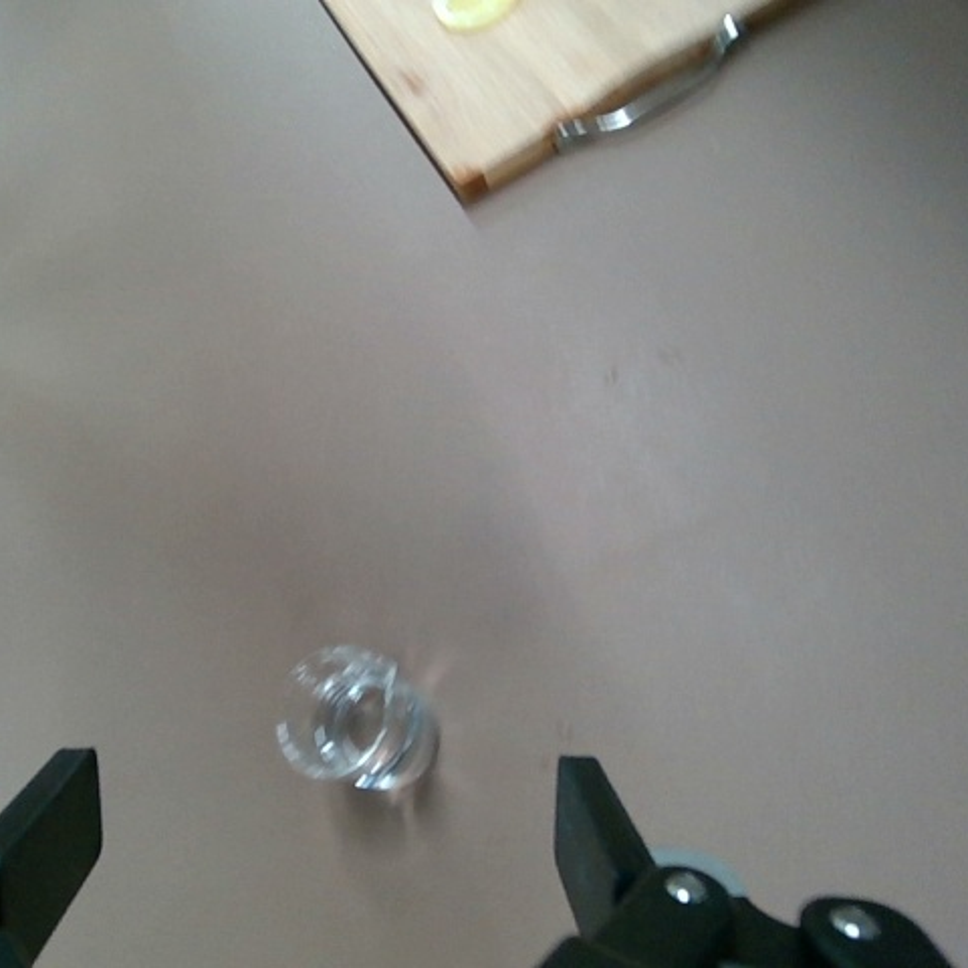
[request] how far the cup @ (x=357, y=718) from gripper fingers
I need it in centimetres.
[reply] 18.7 cm in a straight line.
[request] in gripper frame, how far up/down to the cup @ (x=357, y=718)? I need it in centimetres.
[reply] Move the gripper 6.4 cm down.
